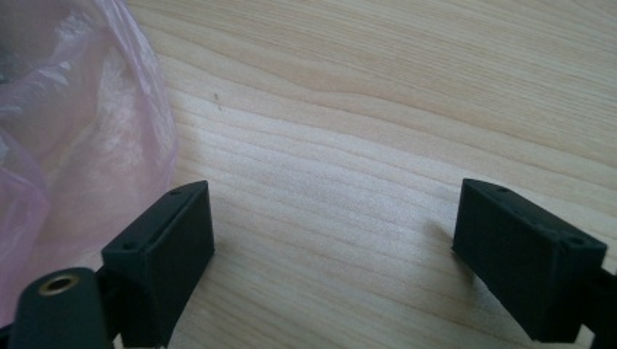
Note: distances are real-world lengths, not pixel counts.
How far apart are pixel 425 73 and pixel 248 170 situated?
3.56 inches

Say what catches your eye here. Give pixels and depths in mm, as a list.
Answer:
- pink bag [79,138]: 123 mm

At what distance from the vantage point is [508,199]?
75mm

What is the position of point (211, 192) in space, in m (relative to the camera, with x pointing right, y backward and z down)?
(-0.034, -0.113, 0.006)

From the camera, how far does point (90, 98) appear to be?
0.133 meters

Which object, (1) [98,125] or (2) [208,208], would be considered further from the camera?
(1) [98,125]

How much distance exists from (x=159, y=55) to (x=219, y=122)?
0.051 m

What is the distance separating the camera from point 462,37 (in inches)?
6.01

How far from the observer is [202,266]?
8.9 centimetres

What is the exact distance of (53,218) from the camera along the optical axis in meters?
0.107

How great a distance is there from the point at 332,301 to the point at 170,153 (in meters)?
0.080

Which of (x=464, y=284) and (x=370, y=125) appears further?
(x=370, y=125)

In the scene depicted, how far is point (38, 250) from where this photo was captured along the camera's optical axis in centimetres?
9.9

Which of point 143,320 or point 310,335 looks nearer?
point 143,320

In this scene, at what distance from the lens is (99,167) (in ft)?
0.383

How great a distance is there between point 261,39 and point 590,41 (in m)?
0.158

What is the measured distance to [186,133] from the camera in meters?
0.125

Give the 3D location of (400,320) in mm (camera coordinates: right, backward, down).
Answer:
(28, -93, 43)
